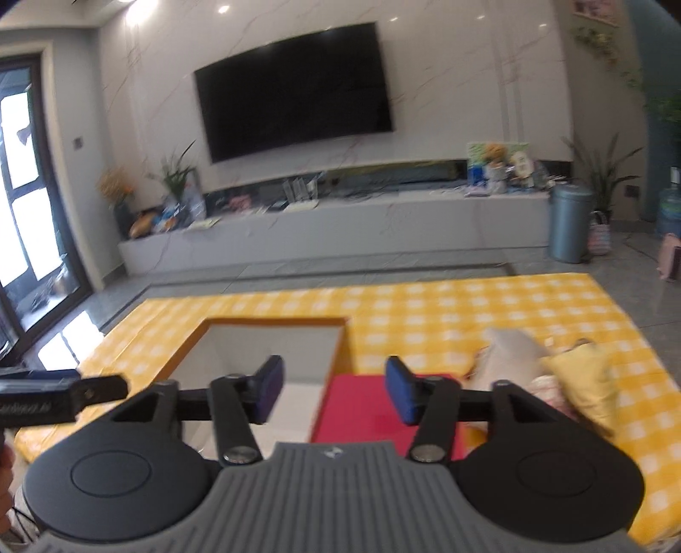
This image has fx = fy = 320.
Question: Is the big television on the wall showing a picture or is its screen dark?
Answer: The television's screen is dark.

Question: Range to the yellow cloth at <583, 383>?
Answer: 0.25 metres.

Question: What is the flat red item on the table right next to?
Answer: It is right next to an open box with a white inside.

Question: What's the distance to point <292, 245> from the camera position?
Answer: 1.97 metres.

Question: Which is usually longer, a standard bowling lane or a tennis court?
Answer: A tennis court is longer, at about 24 metres, while a bowling lane is about 18 metres from foul line to head pin.

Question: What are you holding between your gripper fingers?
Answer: Nothing, my gripper fingers are apart and empty.

